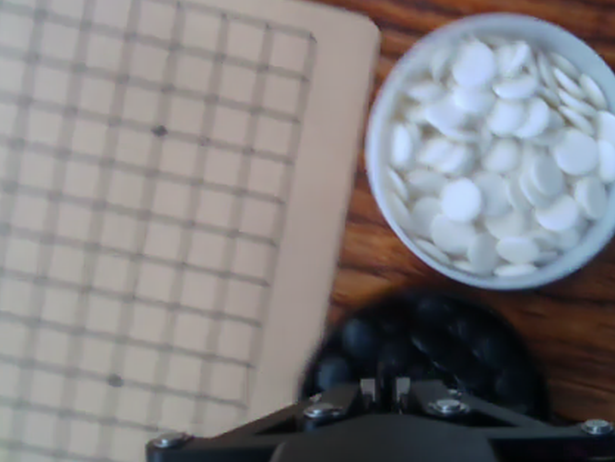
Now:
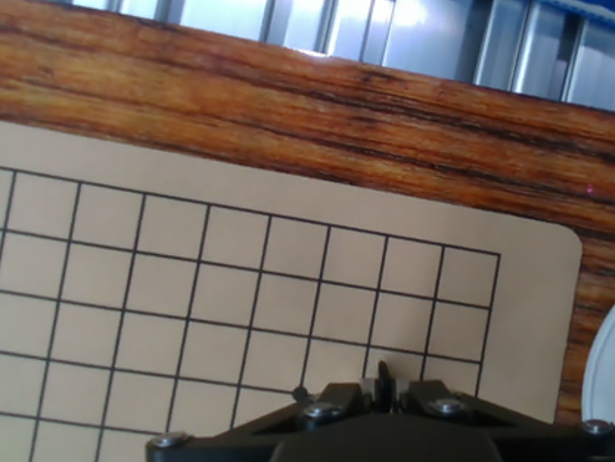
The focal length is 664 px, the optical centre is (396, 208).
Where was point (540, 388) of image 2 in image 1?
[342, 142]
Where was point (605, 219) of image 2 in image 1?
[400, 14]
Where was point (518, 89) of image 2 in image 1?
out of view
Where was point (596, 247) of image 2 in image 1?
[392, 35]
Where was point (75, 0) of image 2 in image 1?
out of view
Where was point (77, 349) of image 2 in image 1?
out of view
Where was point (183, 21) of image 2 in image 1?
out of view
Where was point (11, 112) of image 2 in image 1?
out of view
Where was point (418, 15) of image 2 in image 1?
out of view
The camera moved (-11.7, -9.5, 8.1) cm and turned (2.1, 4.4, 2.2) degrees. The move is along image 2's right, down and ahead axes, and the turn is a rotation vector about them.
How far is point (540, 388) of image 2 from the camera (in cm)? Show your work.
In image 1: (342, 142)
Lens distortion: small
Without the rotation = (342, 142) rotated by (-2.1, -4.4, -2.2) degrees = (288, 169)
Disparity in x = 288 - 540 = -252 px
Pixels from centre = 288 - 396 = -108 px
Depth = (focal length * move right - pixels from centre * move ahead) / disparity = (664 * (-11.7) - (-108) * 8.1) / (-252) = (-7768.8 - (-874.8)) / (-252) = -6894 / (-252) = 27.4 cm
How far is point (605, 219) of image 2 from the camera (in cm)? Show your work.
In image 1: (400, 14)
Lens distortion: small
Without the rotation = (400, 14) rotated by (-2.1, -4.4, -2.2) degrees = (342, 41)
Disparity in x = 342 - 605 = -263 px
Pixels from centre = 342 - 396 = -54 px
Depth = (focal length * move right - pixels from centre * move ahead) / disparity = (664 * (-11.7) - (-54) * 8.1) / (-263) = (-7768.8 - (-437.4)) / (-263) = -7331.4 / (-263) = 27.9 cm
